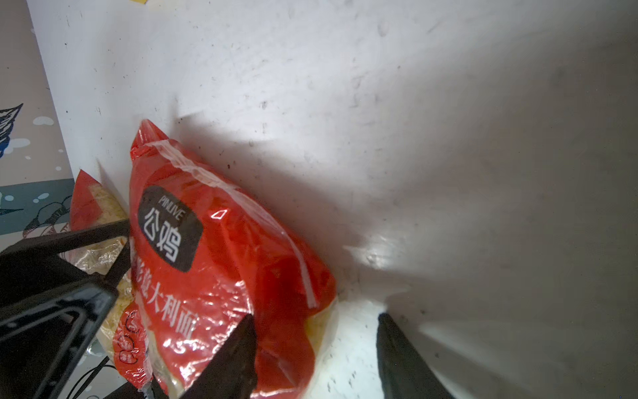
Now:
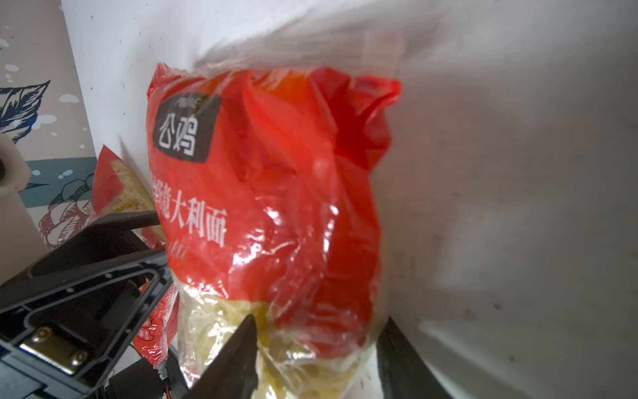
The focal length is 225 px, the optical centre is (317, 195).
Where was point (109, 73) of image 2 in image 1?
[85, 98]
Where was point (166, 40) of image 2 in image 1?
[140, 73]
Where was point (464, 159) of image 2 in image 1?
[392, 190]
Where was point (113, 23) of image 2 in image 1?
[87, 51]
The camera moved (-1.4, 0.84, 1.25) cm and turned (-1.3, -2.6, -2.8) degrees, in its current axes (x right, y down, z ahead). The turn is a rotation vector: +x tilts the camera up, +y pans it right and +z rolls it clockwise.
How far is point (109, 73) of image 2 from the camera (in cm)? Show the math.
Same point in image 1: (85, 98)
Lens distortion: small, but non-square pixels can throw off triangulation
Depth ≈ 28.8 cm
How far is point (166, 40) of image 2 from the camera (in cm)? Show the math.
Same point in image 1: (140, 73)
Lens distortion: small, but non-square pixels can throw off triangulation
Depth ≈ 17.0 cm
